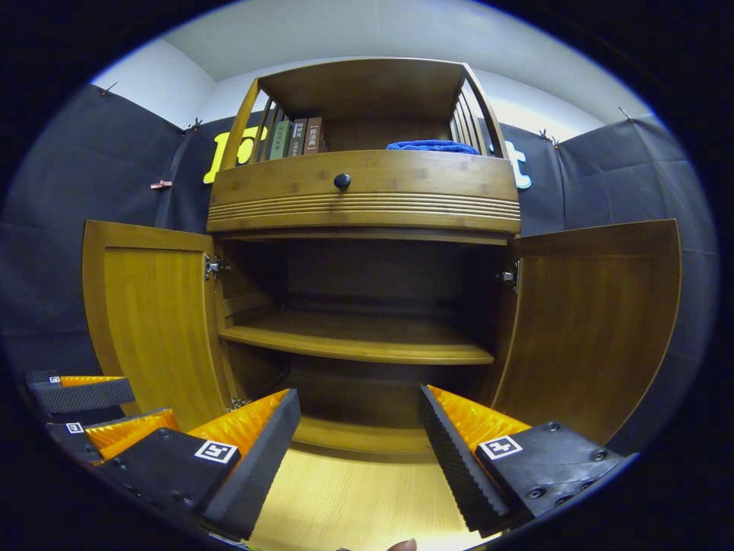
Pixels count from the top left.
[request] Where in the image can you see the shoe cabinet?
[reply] [361, 305]
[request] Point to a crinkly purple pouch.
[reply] I'd need a view that shows the crinkly purple pouch, and this one doesn't.
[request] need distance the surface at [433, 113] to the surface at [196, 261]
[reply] 0.860 m
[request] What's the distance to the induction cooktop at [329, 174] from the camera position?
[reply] No induction cooktop in view, so I can't say.
